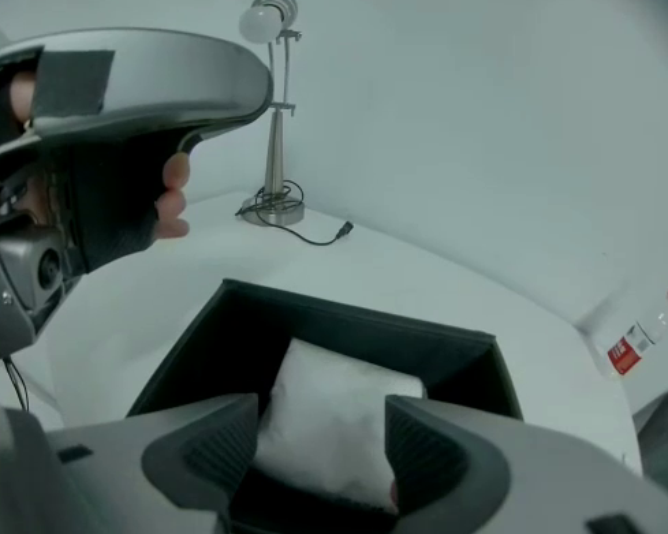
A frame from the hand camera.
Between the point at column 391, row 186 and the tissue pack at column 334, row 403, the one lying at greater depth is the point at column 391, row 186.
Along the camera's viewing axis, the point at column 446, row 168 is 38.0 centimetres out.
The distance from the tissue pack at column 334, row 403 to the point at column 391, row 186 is 45.4 centimetres.
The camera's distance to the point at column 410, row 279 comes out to 34.0 centimetres.
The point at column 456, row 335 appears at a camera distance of 12.1 centimetres.
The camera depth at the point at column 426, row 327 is 12.2 centimetres.
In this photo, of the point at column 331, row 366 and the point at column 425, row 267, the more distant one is the point at column 425, row 267.
